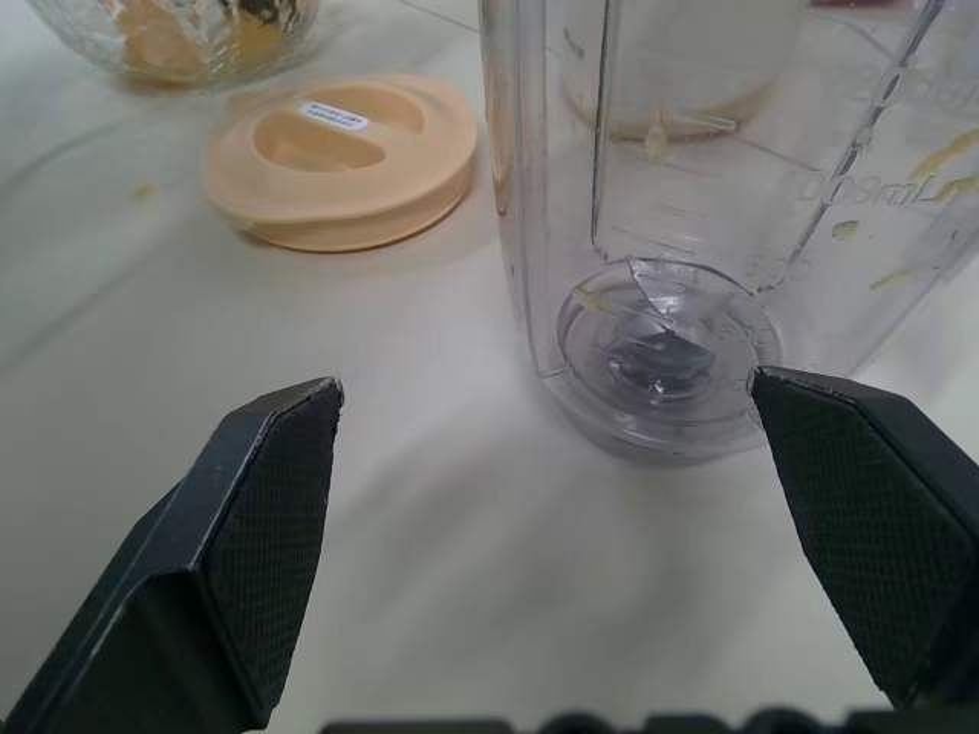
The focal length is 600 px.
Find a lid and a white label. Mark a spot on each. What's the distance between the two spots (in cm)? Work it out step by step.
Lid: pixel (348, 164), depth ≈ 28.4 cm
White label: pixel (321, 113), depth ≈ 28.4 cm
Difference across the image ≈ 2.7 cm
Depth difference = 28.4 - 28.4 = 0.0 cm
Total distance = √(difference across the image² + depth difference²) = √(2.7² + 0.0²) = 2.7 cm
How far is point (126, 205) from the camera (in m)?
0.29
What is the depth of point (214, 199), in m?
0.26
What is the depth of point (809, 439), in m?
0.09
